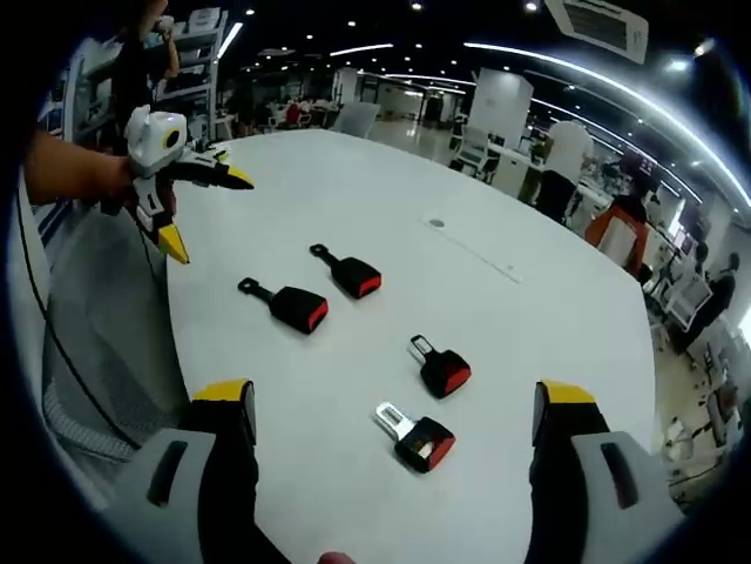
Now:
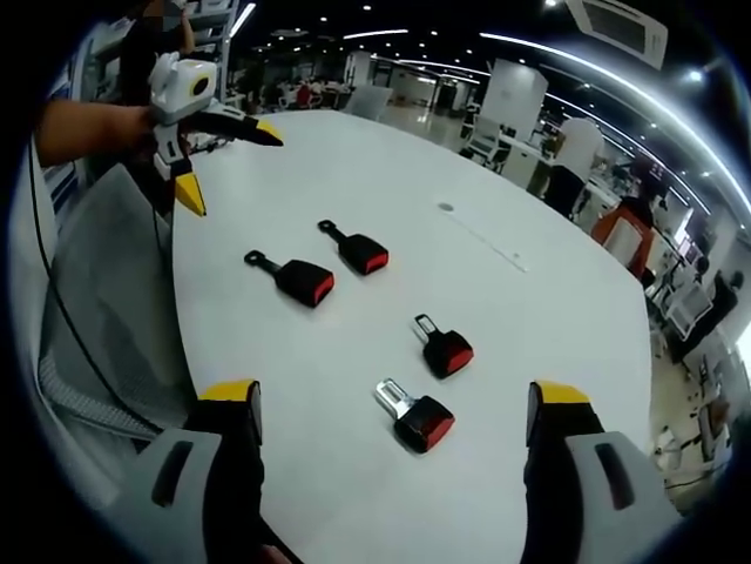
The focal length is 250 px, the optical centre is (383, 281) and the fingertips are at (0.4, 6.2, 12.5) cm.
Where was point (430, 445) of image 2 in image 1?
[431, 466]
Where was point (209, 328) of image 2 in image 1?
[205, 355]
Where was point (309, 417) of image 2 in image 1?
[308, 443]
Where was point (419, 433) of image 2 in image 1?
[420, 454]
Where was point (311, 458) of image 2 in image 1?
[312, 482]
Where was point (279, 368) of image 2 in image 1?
[278, 394]
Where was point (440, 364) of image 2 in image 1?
[438, 384]
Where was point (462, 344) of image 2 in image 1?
[460, 363]
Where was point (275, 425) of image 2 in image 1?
[275, 454]
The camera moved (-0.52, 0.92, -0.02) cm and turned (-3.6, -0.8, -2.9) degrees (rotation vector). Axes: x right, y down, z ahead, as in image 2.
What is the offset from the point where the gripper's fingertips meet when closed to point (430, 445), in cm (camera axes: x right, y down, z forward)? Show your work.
Same point in image 1: (431, 466)
Lens distortion: too large to triangulate
Depth ≈ 20.4 cm
Right of the camera ≈ 4.6 cm
Down from the camera ≈ 16.2 cm
Offset = (right, down, depth) - fingertips = (4.6, 16.2, 20.4) - (0.4, 6.2, 12.5) = (4.2, 10.0, 7.9) cm
Would the fingertips close on that exact spot? no
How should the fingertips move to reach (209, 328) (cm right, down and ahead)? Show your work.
Same point in image 1: (205, 355)
Lens distortion: too large to triangulate
Depth ≈ 26.3 cm
Right of the camera ≈ -22.5 cm
Down from the camera ≈ 6.1 cm
Offset = (right, down, depth) - fingertips = (-22.5, 6.1, 26.3) - (0.4, 6.2, 12.5) = (-22.9, -0.1, 13.8) cm
Would the fingertips close on that exact spot? no
